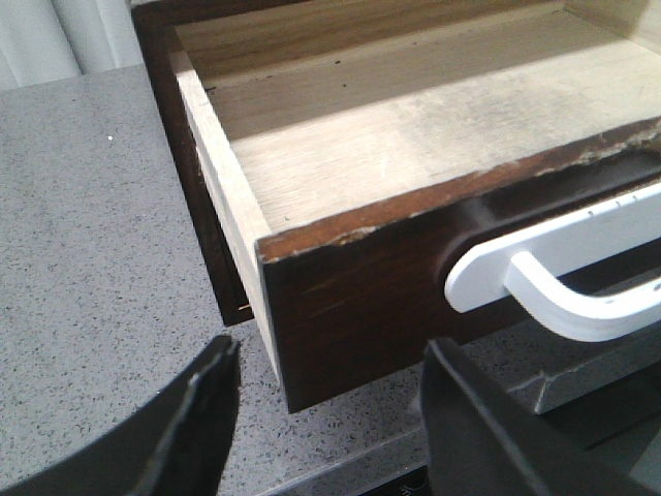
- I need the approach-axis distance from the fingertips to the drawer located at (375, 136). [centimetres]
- about 20.3 centimetres
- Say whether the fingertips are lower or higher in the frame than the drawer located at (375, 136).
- lower
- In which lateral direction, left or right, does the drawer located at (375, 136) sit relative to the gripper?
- right
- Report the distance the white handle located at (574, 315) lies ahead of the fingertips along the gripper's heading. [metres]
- about 0.026 metres
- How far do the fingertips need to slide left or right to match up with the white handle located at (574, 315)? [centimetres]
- right 6.8 centimetres
